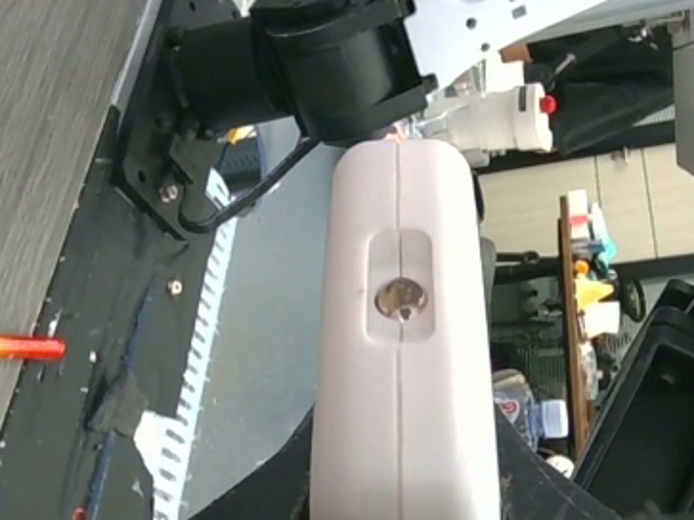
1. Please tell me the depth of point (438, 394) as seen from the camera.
0.068 m
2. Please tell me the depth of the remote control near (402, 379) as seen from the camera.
0.070 m
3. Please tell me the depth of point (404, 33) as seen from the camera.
0.412 m
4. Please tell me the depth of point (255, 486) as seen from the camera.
0.090 m
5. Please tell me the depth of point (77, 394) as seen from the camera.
0.367 m
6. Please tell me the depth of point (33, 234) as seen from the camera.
0.359 m
